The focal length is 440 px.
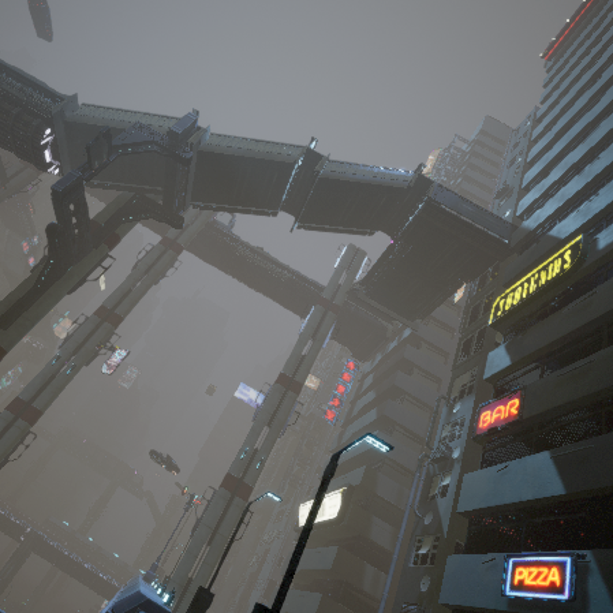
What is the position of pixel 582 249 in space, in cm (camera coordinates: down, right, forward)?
(-229, 1062, 1806)

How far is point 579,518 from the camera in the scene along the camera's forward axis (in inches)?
488

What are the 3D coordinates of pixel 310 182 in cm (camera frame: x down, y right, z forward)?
(-782, 15, 2717)

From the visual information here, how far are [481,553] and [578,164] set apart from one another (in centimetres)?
1956

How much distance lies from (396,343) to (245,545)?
44.3 metres

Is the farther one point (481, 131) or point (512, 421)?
point (481, 131)

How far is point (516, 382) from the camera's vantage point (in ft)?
60.5

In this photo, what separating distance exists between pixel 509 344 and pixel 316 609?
2115 centimetres

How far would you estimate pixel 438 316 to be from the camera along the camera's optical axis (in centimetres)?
4393

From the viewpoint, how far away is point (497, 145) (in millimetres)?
63549

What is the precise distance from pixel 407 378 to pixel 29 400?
29.7 m

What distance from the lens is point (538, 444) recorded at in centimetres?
1536

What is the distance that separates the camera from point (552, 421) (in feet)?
50.4

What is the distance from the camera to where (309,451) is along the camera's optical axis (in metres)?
69.0

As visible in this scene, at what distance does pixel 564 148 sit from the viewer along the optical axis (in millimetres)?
26294

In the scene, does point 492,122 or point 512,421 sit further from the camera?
point 492,122

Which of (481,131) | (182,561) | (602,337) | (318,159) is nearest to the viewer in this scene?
(602,337)

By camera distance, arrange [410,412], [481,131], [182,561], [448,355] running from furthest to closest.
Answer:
[481,131]
[448,355]
[410,412]
[182,561]

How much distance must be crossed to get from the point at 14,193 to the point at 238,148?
25336 mm

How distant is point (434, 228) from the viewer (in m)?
28.8

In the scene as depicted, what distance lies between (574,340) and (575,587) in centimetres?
839

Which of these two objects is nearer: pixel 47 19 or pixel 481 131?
pixel 47 19

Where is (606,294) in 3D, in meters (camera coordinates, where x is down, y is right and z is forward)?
(-0.46, 10.00, 15.73)
